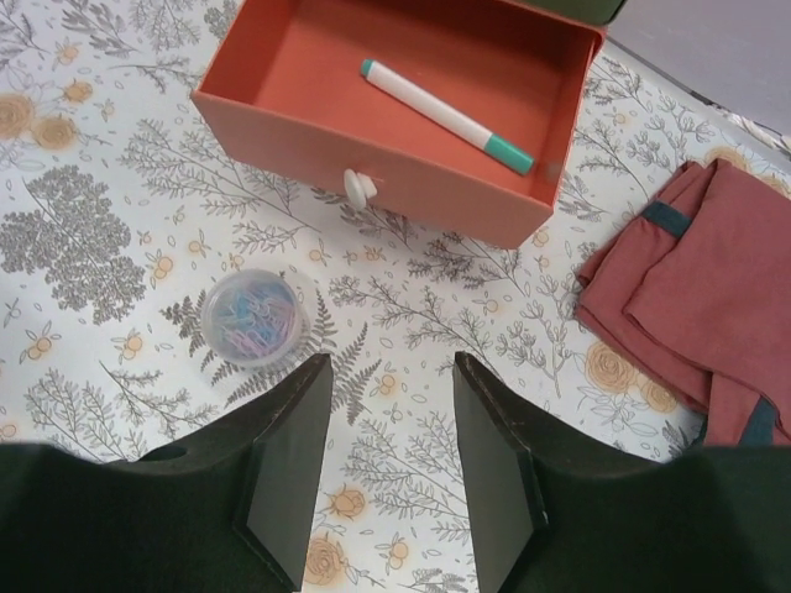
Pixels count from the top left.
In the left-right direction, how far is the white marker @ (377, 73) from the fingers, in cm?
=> left by 1.1 centimetres
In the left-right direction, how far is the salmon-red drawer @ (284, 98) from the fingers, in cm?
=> left by 6.9 centimetres
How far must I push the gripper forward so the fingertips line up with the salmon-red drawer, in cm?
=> 20.8 centimetres
